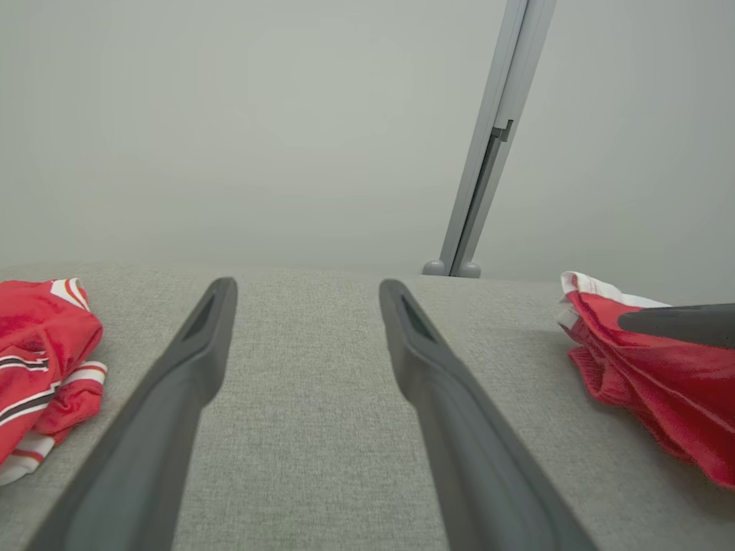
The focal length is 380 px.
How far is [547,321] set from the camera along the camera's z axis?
372 mm

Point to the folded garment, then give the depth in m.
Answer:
(672, 397), 0.237 m

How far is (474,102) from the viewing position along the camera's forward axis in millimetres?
608

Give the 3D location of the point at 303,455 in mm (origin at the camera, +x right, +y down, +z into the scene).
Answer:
(-36, 100, 208)

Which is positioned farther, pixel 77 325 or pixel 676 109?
pixel 676 109

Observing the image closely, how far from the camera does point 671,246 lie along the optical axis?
0.79m

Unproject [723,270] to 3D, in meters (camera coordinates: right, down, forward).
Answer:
(0.723, -0.011, 0.827)

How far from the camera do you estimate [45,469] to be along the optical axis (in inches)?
6.81

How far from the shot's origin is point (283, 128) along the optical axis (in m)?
0.59

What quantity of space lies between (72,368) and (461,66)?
0.62m

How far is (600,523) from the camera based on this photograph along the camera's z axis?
20.6cm

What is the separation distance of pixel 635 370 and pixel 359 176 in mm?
491

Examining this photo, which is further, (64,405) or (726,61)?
(726,61)

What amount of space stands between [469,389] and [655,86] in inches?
30.48

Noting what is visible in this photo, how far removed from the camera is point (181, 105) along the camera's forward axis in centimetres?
55.2

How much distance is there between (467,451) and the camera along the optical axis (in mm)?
64

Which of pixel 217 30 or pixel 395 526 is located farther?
pixel 217 30

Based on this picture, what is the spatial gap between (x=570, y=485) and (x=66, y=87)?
0.77 m
